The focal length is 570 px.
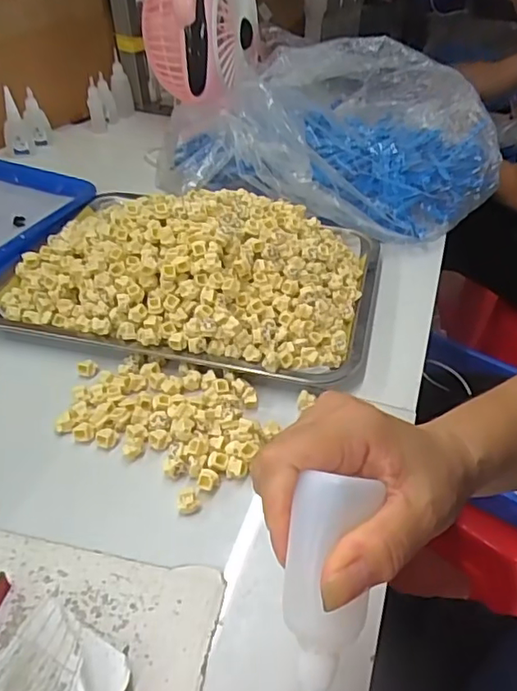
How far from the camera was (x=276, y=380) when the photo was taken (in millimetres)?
480

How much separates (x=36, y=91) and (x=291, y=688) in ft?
2.746

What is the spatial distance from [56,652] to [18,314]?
1.025 feet

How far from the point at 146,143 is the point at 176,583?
2.320 feet

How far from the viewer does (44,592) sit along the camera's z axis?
353 millimetres

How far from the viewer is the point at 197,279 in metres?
0.492

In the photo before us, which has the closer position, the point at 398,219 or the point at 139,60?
the point at 398,219

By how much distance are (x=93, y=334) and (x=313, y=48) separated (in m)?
0.513

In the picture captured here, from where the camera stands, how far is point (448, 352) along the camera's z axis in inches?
34.53

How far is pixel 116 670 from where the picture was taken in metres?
0.310

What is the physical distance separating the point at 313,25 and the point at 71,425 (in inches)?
39.00

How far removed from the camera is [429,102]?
2.381 ft

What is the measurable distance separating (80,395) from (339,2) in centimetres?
101.9

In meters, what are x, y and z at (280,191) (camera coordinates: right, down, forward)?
(0.024, -0.170, 0.624)

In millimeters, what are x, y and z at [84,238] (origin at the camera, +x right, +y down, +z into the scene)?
(-164, -102, 552)

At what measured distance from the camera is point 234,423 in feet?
1.415

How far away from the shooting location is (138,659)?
0.323 m

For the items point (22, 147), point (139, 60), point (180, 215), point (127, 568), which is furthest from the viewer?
point (139, 60)

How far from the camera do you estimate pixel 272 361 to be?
0.466 m

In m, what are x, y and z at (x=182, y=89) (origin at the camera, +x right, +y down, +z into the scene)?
(-0.112, -0.380, 0.847)

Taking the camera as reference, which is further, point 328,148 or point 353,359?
point 328,148

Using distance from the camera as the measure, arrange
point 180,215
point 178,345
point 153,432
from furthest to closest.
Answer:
1. point 180,215
2. point 178,345
3. point 153,432

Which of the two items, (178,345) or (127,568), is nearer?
(127,568)
